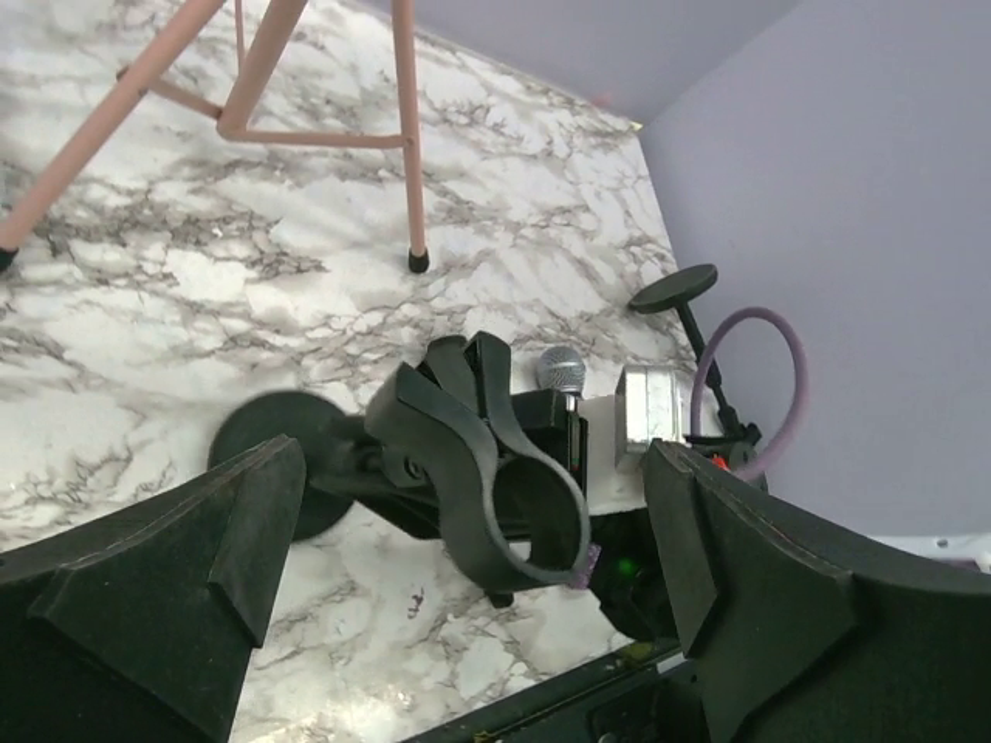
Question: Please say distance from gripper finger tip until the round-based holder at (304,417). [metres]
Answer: 0.332

